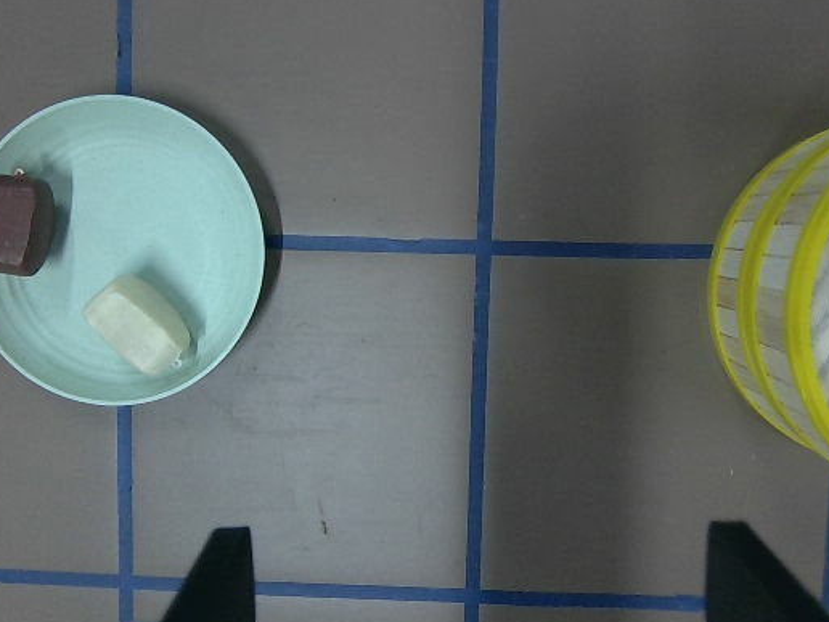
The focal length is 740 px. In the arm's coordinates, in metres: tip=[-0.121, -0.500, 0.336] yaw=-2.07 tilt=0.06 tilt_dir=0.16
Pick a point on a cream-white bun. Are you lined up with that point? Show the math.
Cream-white bun: at (142, 327)
Spot straight below the gripper: (456, 333)
Gap right in the picture ≈ -0.194 m
Gap up in the picture ≈ 0.011 m
Picture right, in the arm's axes = (cos(yaw), sin(yaw)) = (cos(-2.07), sin(-2.07)) = (-0.479, -0.878)
Picture up, in the arm's axes = (-sin(yaw), cos(yaw)) = (0.878, -0.479)
Move = gap right * picture right + gap up * picture up = -0.194 * (-0.479, -0.878) + 0.011 * (0.878, -0.479) = (0.103, 0.165) m
Target = tip + move = (-0.121, -0.500) + (0.103, 0.165) = (-0.018, -0.335) m
Length of the move = sqrt(0.103^2 + 0.165^2) = 0.195 m
Lined up (within 0.02 m)? 0.195 >= 0.02, so no
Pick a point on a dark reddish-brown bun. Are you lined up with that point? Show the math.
Dark reddish-brown bun: at (12, 224)
Spot straight below the gripper: (456, 333)
Gap right in the picture ≈ -0.274 m
Gap up in the picture ≈ 0.076 m
Picture right, in the arm's axes = (cos(yaw), sin(yaw)) = (cos(-2.07), sin(-2.07)) = (-0.479, -0.878)
Picture up, in the arm's axes = (-sin(yaw), cos(yaw)) = (0.878, -0.479)
Move = gap right * picture right + gap up * picture up = -0.274 * (-0.479, -0.878) + 0.076 * (0.878, -0.479) = (0.198, 0.204) m
Target = tip + move = (-0.121, -0.500) + (0.198, 0.204) = (0.077, -0.296) m
Length of the move = sqrt(0.198^2 + 0.204^2) = 0.284 m
Lined up (within 0.02 m)? 0.284 >= 0.02, so no
